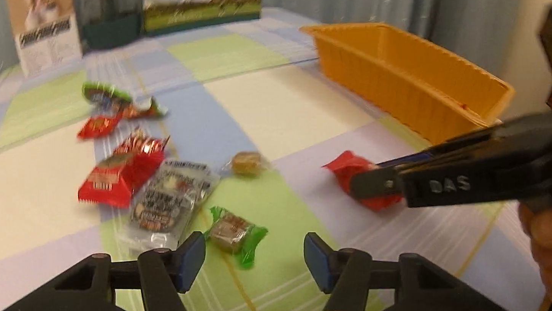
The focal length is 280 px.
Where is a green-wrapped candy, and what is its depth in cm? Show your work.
Location: (233, 231)
Edges: (210, 227), (255, 249)
Span in pixels = sqrt((255 - 210)**2 + (249 - 227)**2) = 50 px
Real span ~ 3.2 cm
Distance = focal length * real span / span in pixels = 280 * 3.2 / 50 = 17.9 cm
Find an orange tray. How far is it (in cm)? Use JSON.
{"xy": [395, 80], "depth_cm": 26.6}
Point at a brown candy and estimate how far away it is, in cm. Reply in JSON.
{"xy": [245, 162], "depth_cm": 22.4}
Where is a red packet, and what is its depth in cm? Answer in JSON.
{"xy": [114, 179], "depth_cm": 18.4}
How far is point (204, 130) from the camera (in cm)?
27.9
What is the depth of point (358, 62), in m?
0.30
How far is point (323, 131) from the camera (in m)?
0.28
